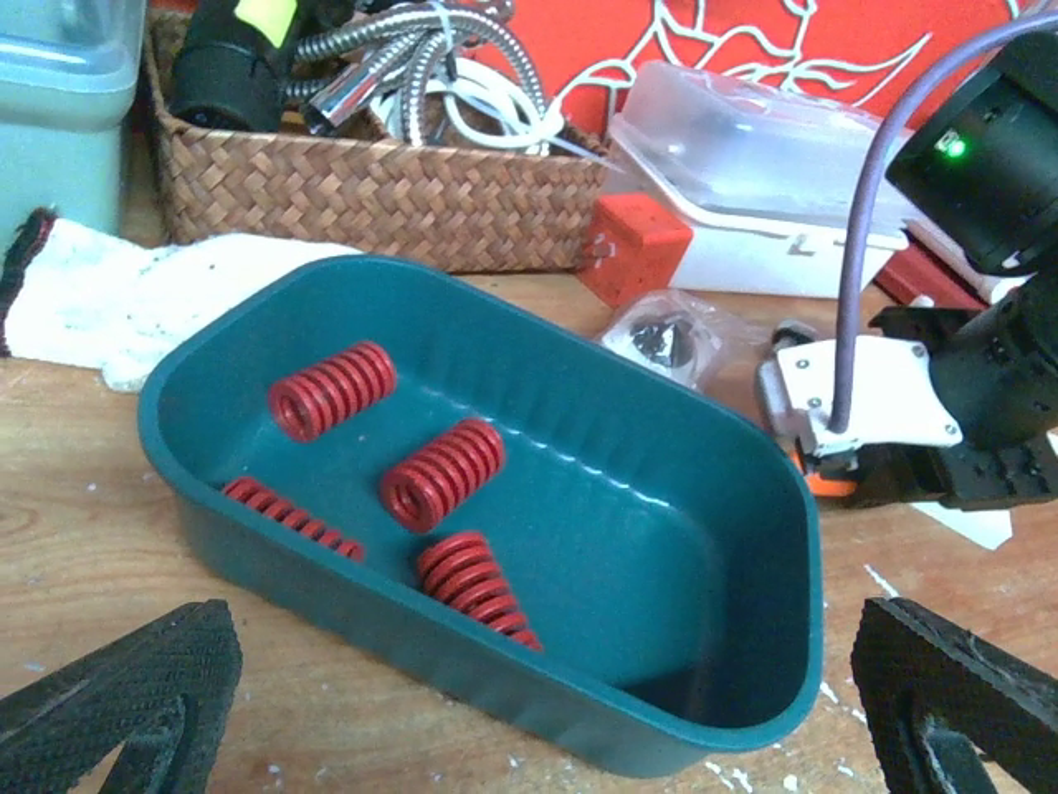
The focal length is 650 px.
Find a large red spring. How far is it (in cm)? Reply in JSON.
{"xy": [333, 389], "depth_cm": 28.2}
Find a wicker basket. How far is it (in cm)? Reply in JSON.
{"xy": [457, 210], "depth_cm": 38.6}
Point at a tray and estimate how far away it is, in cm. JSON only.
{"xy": [648, 525], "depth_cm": 31.7}
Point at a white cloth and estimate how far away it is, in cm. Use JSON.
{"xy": [104, 305], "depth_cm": 28.9}
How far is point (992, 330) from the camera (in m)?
0.268
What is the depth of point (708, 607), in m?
0.290
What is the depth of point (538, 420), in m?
0.329
